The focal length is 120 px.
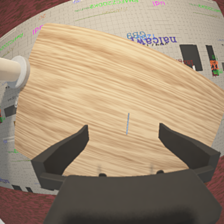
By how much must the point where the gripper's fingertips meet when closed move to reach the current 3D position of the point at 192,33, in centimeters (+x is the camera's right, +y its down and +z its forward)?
(20.3, -24.6, 7.2)

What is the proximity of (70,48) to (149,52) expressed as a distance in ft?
0.616

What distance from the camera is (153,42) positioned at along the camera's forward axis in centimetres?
25.3

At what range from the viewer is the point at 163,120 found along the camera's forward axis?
279mm

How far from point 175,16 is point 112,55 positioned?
0.725 ft

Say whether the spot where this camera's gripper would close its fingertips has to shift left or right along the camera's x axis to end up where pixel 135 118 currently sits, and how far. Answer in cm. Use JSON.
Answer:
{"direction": "right", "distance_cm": 3.7}

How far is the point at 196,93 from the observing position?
26.6cm

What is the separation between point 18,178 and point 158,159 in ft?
1.622

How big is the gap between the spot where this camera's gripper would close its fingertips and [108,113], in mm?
115

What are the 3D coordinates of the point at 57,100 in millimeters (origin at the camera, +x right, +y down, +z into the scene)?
(-131, -27, 278)

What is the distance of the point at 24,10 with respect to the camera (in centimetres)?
93.1

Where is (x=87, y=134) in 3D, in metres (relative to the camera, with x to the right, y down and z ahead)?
(-0.034, 0.030, 0.167)

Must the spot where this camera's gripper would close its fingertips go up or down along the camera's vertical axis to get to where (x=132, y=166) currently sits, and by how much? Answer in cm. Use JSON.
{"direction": "down", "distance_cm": 11.5}

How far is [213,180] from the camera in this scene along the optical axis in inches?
47.85

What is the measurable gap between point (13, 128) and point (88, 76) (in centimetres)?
28.4

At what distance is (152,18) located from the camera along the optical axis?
0.794 feet

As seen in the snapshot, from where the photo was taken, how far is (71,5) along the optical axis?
240mm

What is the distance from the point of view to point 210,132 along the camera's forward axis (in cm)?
28.0

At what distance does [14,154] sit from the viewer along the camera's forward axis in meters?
0.311

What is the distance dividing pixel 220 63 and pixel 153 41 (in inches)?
8.98

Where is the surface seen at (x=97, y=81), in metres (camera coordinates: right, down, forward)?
(-0.033, -0.068, 0.269)

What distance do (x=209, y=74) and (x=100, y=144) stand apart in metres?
0.349
